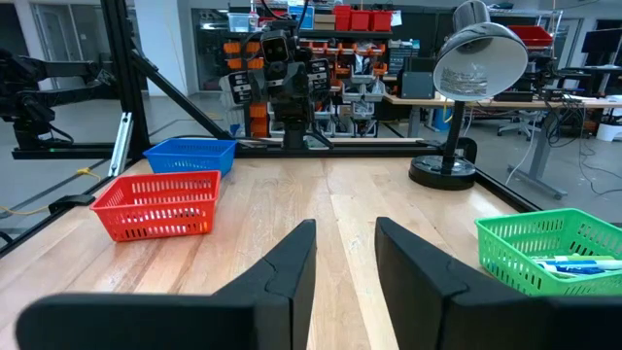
### How should I move, left or right, to get my gripper in line with the red basket at pixel (x=154, y=205)?
1: right 2: left
2

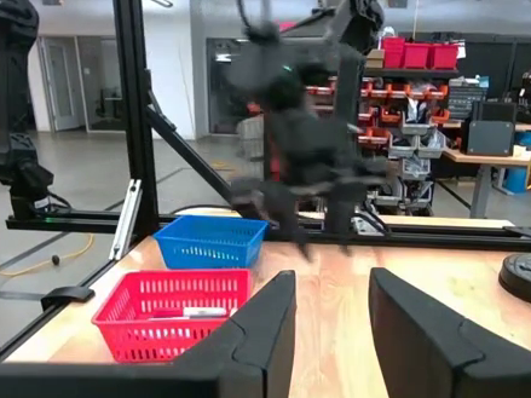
### How should I move, left or right, to get my gripper in line with the red basket at pixel (x=145, y=340)?
1: left 2: right
1

